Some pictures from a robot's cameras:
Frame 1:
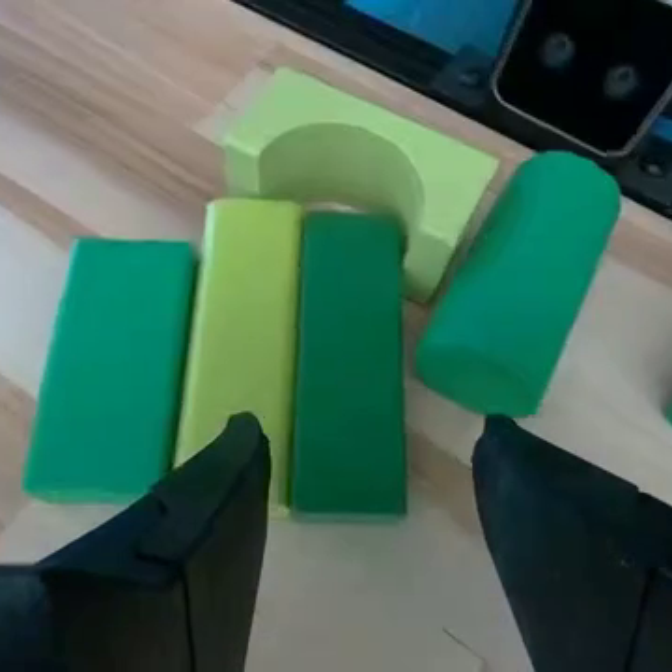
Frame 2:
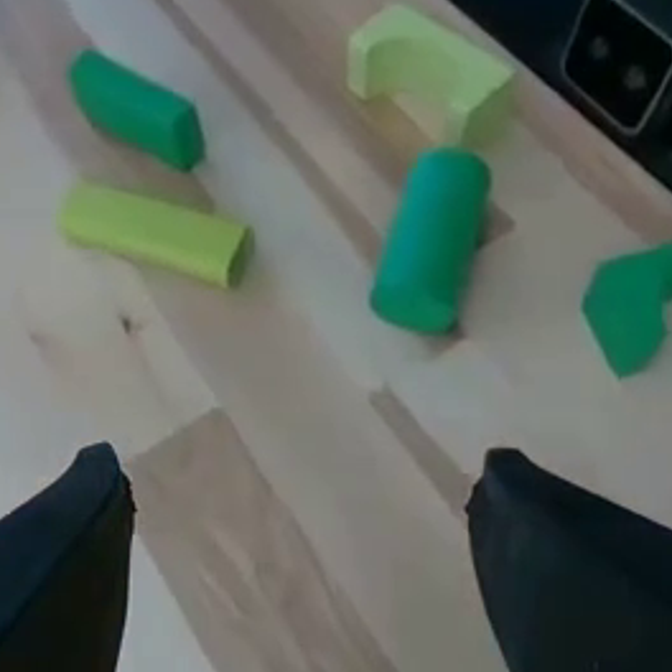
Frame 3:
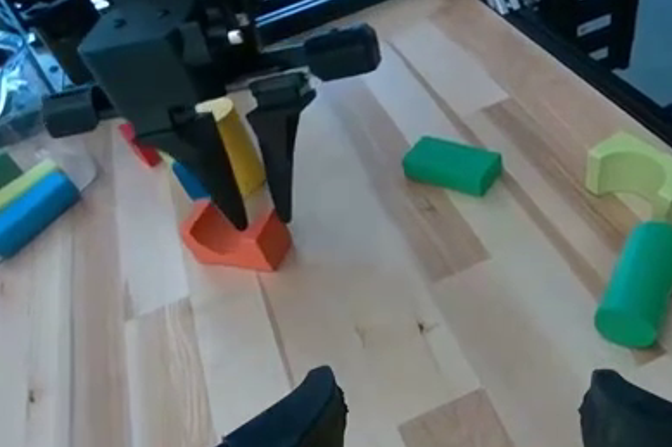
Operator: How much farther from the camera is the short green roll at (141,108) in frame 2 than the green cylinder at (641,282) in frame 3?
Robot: 5.6 centimetres
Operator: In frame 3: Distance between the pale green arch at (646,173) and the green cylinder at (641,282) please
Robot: 8.6 centimetres
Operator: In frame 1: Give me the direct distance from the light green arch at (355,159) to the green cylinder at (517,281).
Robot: 5.0 centimetres
